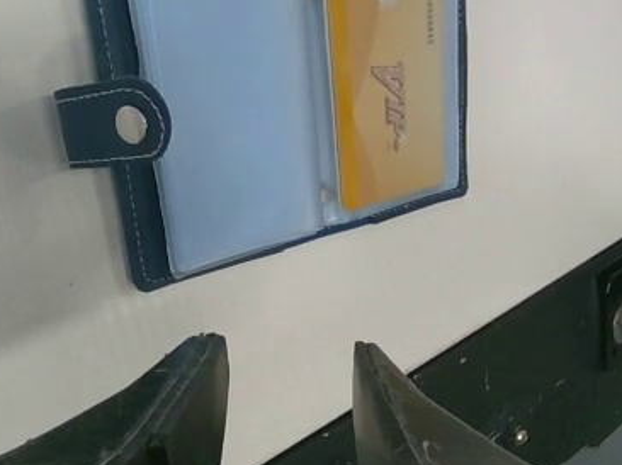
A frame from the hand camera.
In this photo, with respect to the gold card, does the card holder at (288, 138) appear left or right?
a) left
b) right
a
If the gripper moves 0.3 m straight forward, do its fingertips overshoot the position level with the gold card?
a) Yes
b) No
a
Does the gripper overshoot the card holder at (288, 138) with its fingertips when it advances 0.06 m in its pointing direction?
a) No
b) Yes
a
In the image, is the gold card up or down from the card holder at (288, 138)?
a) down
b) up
b
